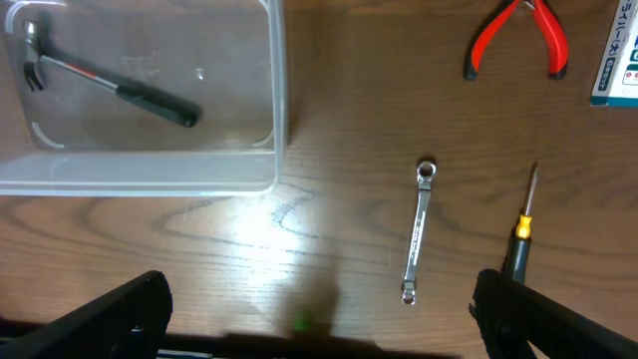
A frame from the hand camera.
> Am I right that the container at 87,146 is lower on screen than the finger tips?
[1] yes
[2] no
2
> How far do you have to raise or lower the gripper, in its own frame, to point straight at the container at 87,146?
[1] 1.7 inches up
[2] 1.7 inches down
2
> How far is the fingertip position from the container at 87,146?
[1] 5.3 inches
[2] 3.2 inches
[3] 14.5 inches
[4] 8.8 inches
3
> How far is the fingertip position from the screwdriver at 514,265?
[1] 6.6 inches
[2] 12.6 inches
2
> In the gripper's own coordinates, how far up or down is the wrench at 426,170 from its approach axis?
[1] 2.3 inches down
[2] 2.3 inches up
1
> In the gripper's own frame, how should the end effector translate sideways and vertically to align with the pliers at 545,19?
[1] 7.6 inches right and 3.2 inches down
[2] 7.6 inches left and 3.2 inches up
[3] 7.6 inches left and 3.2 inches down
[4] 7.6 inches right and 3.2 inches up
4
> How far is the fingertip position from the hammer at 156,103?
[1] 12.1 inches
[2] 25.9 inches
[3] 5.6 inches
1
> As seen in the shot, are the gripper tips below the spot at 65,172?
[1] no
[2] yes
2
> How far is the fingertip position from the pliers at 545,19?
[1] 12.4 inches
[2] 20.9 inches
1
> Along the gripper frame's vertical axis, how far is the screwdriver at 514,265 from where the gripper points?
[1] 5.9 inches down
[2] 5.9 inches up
1
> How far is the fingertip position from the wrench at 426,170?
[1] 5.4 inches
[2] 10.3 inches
2
